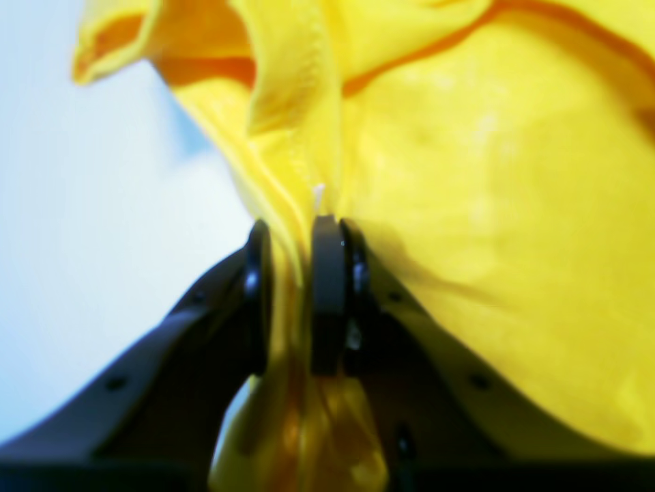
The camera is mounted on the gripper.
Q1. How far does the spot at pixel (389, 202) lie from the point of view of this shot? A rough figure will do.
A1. 13 centimeters

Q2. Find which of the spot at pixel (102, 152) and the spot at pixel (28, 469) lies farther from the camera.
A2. the spot at pixel (102, 152)

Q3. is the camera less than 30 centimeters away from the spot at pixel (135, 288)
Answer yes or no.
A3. yes

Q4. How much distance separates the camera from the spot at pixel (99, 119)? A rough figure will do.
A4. 15 centimeters

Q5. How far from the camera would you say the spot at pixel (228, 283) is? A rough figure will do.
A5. 9 centimeters

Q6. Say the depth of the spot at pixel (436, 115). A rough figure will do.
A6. 13 centimeters

